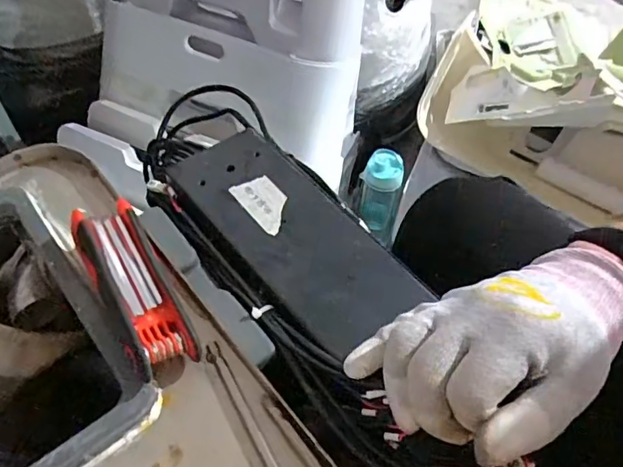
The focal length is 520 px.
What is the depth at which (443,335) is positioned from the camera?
0.256 m

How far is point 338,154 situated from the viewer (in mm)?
917

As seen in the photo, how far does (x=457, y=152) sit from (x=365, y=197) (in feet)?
0.634

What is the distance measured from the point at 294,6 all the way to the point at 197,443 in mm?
644

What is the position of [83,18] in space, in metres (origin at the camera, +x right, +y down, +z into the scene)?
(-0.481, -0.455, 1.102)

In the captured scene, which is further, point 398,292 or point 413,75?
point 413,75

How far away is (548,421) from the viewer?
9.31 inches

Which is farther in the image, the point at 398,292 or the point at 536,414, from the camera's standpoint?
the point at 398,292

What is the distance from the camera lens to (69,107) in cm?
120.4

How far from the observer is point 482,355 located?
9.49 inches

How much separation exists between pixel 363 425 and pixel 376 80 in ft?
2.828

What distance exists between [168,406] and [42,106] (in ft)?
3.649

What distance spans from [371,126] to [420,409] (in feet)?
3.045

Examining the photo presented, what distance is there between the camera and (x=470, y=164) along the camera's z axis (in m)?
0.974

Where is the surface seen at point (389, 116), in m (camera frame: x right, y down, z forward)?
(0.168, -0.252, 1.128)

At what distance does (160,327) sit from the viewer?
0.962 feet

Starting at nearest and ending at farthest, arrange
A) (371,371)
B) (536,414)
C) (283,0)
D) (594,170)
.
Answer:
(536,414) < (371,371) < (283,0) < (594,170)

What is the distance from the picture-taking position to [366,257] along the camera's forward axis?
1.163 ft

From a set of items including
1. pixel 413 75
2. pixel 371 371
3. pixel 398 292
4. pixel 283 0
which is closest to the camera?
pixel 371 371

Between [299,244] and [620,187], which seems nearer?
[299,244]

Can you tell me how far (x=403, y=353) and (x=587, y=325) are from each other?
0.088 m

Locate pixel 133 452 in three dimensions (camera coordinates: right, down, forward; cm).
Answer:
(-9.4, 11.5, 27.0)

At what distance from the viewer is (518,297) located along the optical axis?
25.2 cm
